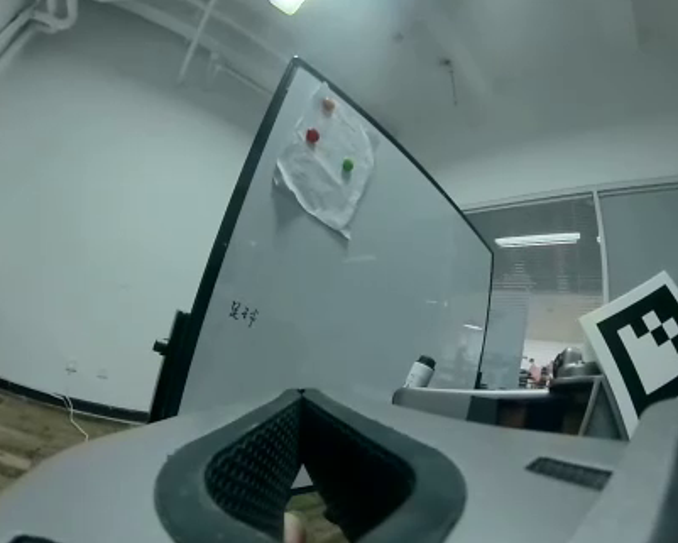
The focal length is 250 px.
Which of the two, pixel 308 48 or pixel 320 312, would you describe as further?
pixel 308 48

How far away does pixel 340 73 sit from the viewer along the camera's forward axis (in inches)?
87.88

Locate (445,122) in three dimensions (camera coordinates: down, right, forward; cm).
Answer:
(-156.4, 116.9, 243.0)

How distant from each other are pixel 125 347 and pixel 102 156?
1.52 metres

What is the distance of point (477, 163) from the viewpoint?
2.08 meters

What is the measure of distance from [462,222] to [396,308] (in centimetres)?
52.4

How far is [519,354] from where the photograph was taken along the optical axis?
1.53m

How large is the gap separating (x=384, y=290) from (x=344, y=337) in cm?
16.0

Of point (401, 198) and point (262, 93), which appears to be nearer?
point (401, 198)

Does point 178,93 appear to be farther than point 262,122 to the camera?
Yes

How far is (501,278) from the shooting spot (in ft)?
5.79

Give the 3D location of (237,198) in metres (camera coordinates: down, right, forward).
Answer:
(-0.117, -0.160, 0.375)

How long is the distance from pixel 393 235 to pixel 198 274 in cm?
183.5

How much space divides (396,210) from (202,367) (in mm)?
561

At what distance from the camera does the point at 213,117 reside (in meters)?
1.97

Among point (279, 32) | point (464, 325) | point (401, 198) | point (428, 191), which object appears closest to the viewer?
point (401, 198)

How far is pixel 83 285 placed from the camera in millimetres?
1309

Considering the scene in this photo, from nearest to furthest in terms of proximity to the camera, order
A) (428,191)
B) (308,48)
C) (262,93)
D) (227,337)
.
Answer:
(227,337) → (428,191) → (308,48) → (262,93)

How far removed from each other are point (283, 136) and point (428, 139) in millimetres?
2644

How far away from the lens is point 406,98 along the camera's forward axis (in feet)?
8.02

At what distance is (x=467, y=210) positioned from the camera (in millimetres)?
2034

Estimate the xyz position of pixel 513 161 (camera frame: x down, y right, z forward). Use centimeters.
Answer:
(-89.4, 147.1, 185.9)

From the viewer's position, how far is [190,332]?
32.0 cm
